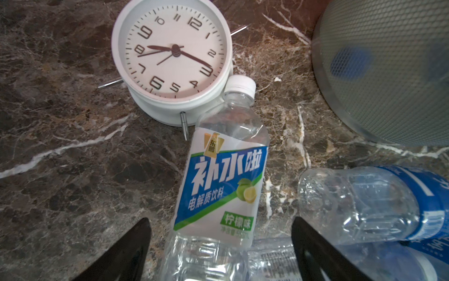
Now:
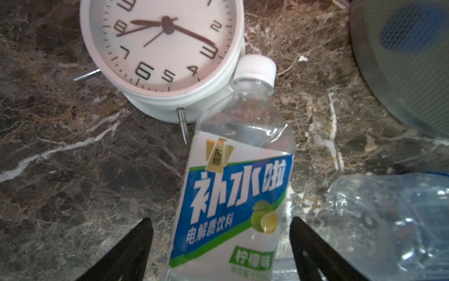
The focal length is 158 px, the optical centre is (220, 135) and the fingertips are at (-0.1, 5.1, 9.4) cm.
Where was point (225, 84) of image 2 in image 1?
[217, 95]
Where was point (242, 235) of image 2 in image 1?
[230, 203]
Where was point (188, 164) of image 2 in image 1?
[189, 152]
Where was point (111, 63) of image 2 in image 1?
[131, 75]
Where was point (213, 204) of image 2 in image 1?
[209, 180]
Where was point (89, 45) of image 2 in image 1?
[117, 60]
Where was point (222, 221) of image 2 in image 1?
[215, 192]
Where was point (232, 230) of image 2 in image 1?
[223, 199]
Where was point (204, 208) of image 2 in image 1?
[202, 183]
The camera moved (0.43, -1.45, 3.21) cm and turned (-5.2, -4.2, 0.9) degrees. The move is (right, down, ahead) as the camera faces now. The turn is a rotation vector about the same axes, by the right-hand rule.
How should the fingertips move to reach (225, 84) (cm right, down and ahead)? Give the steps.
In image 1: (217, 95)
Lens distortion: small
Without the rotation = (217, 95) rotated by (5.2, 4.2, -0.9) degrees = (228, 79)
Shift in y = 79 - 84 = -5 px, too small to triangulate
Depth: about 11.8 cm
Right of the camera: about 0.4 cm
Down from the camera: about -3.5 cm
Offset = (right, down, depth) - fingertips = (0.4, -3.5, 11.8) - (-0.1, 5.1, 9.4) = (0.5, -8.6, 2.4) cm
Between the fingers? no
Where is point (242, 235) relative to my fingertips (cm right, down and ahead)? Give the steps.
In image 1: (230, 203)
Lens distortion: small
Without the rotation = (230, 203) rotated by (5.2, 4.2, -0.9) degrees = (242, 187)
Shift in y = 187 - 235 = -48 px
Pixels from centre = 187 - 135 = 52 px
Depth = (focal length * move down - pixels from centre * move ahead) / shift = (158 * (-1.45) - 52 * 3.21) / (-48) = (-229.1 - 166.92) / (-48) = -396.02 / (-48) = 8.3 cm
Right of the camera: about 1.2 cm
Down from the camera: about 4.9 cm
Offset = (right, down, depth) - fingertips = (1.2, 4.9, 8.3) - (-0.1, 5.1, 9.4) = (1.3, -0.2, -1.1) cm
Between the fingers? yes
